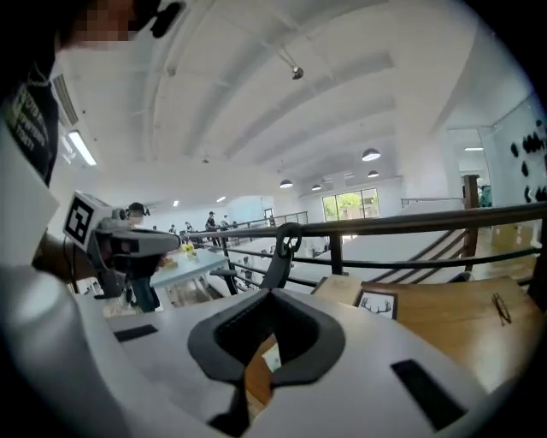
1. Is the point at x=259, y=145 nearer to the camera than the point at x=361, y=221, or the other way round?
The point at x=361, y=221 is closer to the camera.
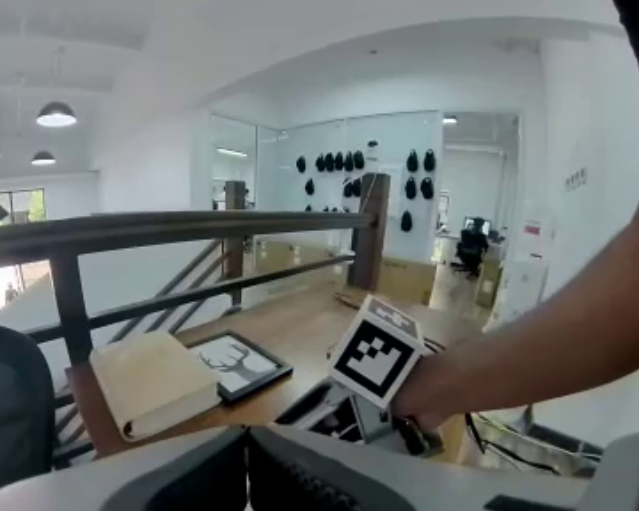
2. Is the point at x=396, y=247 nearer to the camera than the point at x=254, y=252, or the other way round?
The point at x=396, y=247 is closer to the camera.
